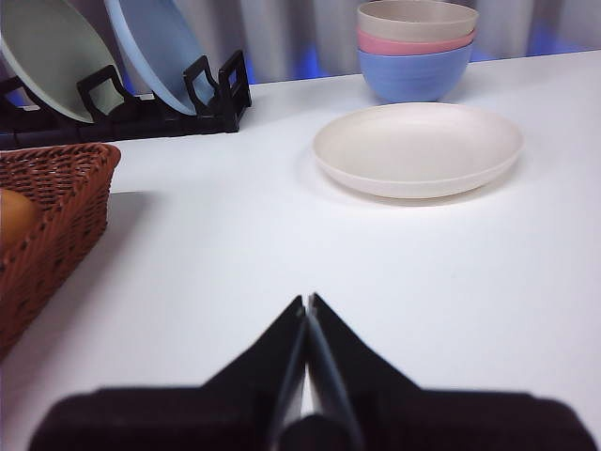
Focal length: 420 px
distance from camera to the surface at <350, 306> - 10.9 inches
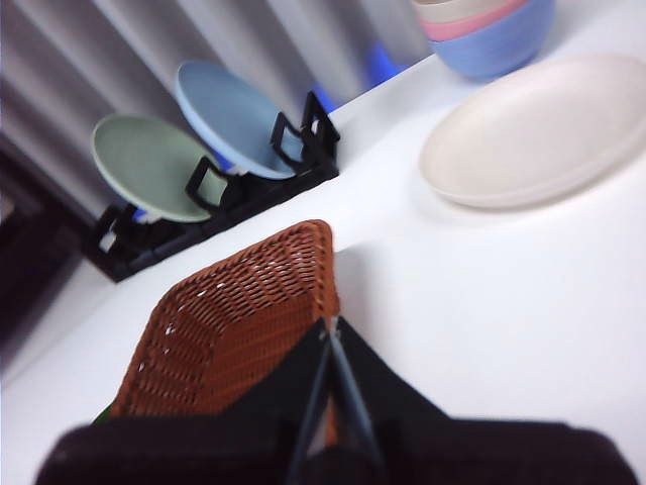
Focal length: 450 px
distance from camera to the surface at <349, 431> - 3.8 inches
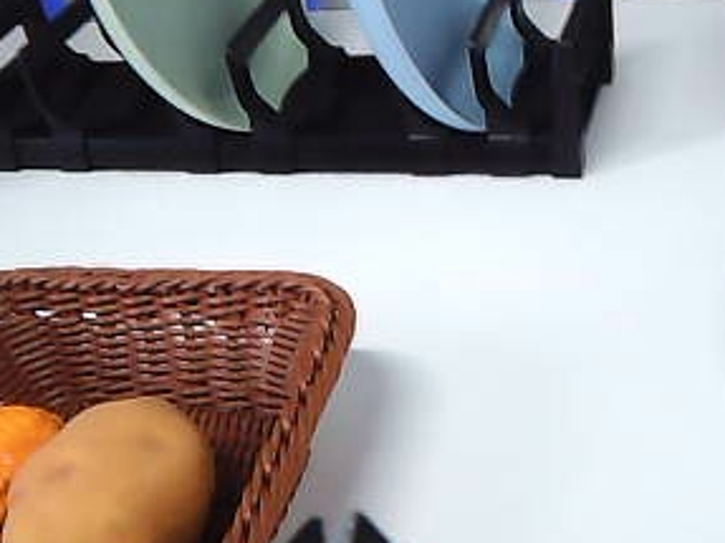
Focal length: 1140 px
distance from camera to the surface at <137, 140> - 27.2 inches
